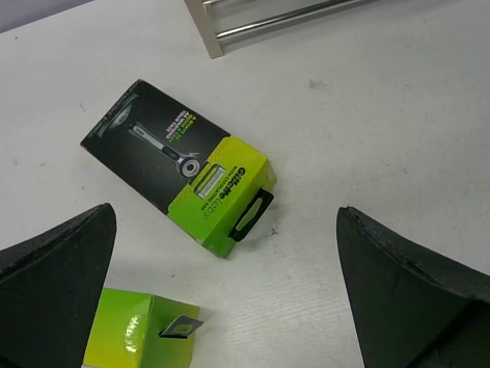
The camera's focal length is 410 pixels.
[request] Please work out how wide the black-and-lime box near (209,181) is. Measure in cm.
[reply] The black-and-lime box near (209,181): about 9.4 centimetres.
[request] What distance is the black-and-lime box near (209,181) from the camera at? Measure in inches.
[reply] It's roughly 14.6 inches from the lens.
